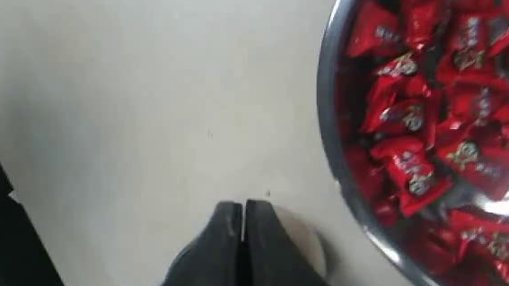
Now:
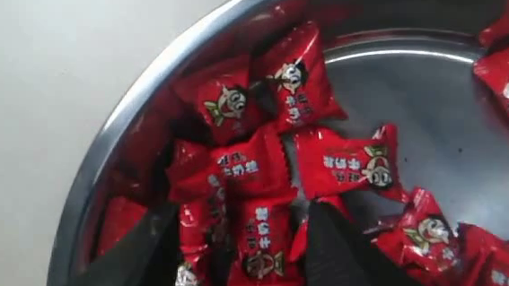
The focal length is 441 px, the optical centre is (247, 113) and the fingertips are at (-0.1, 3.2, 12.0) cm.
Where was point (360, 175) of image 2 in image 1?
out of view
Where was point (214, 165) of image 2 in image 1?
out of view
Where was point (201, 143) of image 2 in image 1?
out of view
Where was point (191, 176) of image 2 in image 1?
out of view
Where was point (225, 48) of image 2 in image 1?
out of view
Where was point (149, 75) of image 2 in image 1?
out of view
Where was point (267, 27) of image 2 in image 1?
out of view
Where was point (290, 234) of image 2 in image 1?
[492, 39]
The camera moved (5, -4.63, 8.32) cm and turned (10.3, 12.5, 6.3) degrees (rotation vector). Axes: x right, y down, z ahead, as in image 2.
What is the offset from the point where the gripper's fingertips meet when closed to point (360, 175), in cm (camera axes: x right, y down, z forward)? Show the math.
Match in image 1: out of view, so can't triangulate
Estimated depth: about 15.4 cm
Right of the camera = (x - centre x) * depth / focal length = (360 - 247) * 15.4 / 441 = 3.9 cm
Down from the camera = (y - centre y) * depth / focal length = (175 - 113) * 15.4 / 441 = 2.2 cm
Offset = (right, down, depth) - fingertips = (3.9, 2.2, 15.4) - (-0.1, 3.2, 12.0) = (4.0, -1.0, 3.4) cm
Would the fingertips close on that exact spot? no
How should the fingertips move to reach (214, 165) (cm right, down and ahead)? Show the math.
Match in image 1: out of view, so can't triangulate
Estimated depth: about 15.6 cm
Right of the camera = (x - centre x) * depth / focal length = (214 - 247) * 15.6 / 441 = -1.2 cm
Down from the camera = (y - centre y) * depth / focal length = (165 - 113) * 15.6 / 441 = 1.8 cm
Offset = (right, down, depth) - fingertips = (-1.2, 1.8, 15.6) - (-0.1, 3.2, 12.0) = (-1.1, -1.4, 3.6) cm
Would the fingertips close on that exact spot? no
